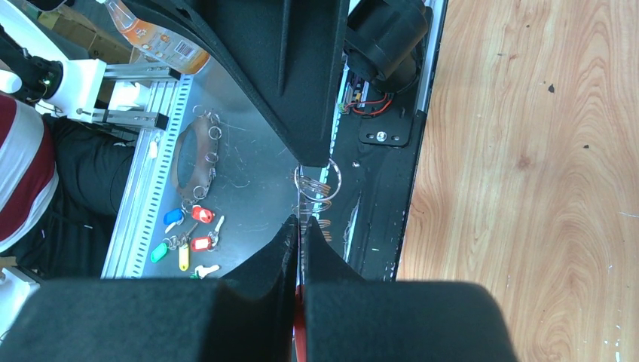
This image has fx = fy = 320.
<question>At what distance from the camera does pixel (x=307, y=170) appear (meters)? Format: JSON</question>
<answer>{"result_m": 0.486}</answer>
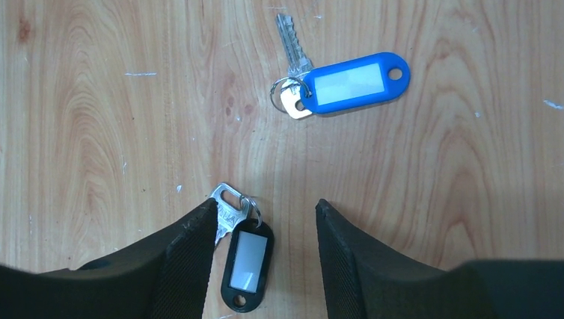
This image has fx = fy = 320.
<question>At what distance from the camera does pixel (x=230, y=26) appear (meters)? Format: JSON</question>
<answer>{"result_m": 0.169}</answer>
